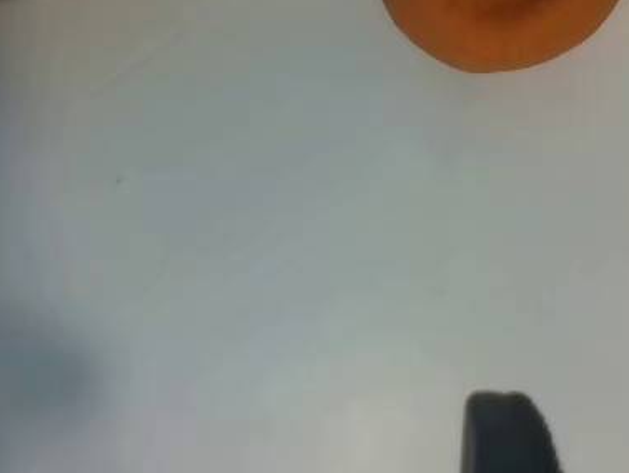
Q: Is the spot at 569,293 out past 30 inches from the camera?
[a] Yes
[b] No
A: [b] No
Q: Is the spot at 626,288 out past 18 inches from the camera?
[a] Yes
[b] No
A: [b] No
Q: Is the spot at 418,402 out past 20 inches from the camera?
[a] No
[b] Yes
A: [a] No
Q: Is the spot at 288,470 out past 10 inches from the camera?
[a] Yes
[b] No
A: [a] Yes
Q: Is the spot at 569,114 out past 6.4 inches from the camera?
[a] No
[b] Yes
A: [b] Yes
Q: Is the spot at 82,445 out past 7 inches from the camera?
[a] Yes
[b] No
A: [a] Yes
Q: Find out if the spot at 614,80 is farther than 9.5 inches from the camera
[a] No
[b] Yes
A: [b] Yes
